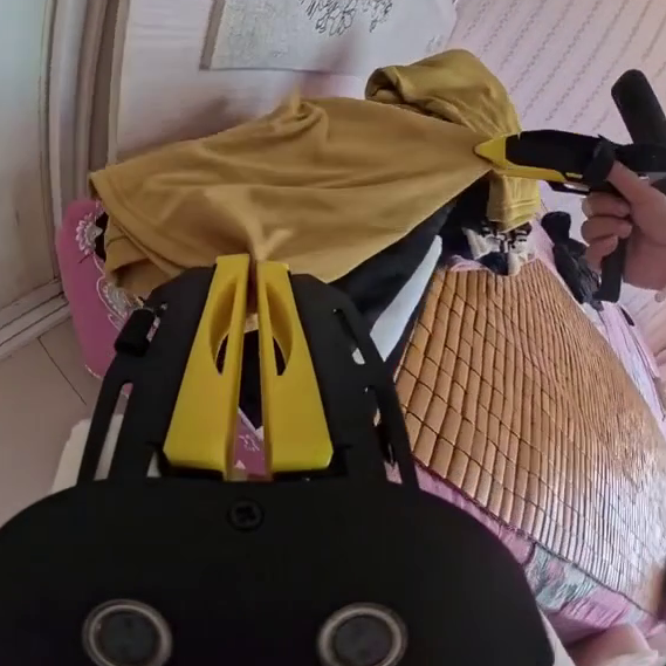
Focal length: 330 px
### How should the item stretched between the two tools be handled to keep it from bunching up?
Pinch its edges and keep it gently taut.

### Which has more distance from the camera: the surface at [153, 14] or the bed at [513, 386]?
The bed at [513, 386].

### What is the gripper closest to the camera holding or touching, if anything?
Its yellow jaws are pinching the edge of a mustard-yellow piece of fabric.

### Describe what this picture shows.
Two black grippers with yellow jaws, one of them held in a person's hand, stretch out a mustard-yellow garment beside a surface covered with a brown tiled mat.

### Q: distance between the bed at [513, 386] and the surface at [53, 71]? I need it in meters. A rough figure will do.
Around 0.70 meters.

